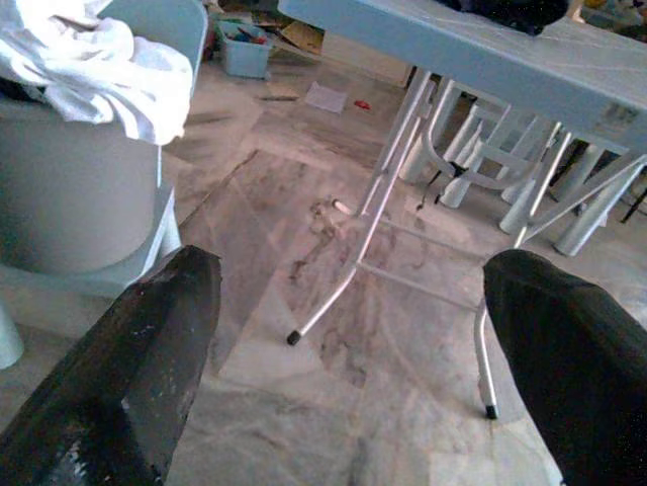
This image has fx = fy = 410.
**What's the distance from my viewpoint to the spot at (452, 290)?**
~47.8 inches.

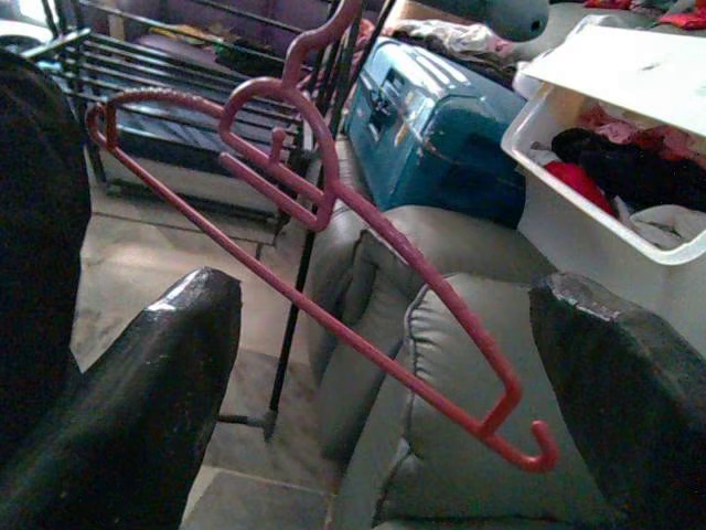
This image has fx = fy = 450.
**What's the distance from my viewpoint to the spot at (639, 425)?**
~2.6 inches.

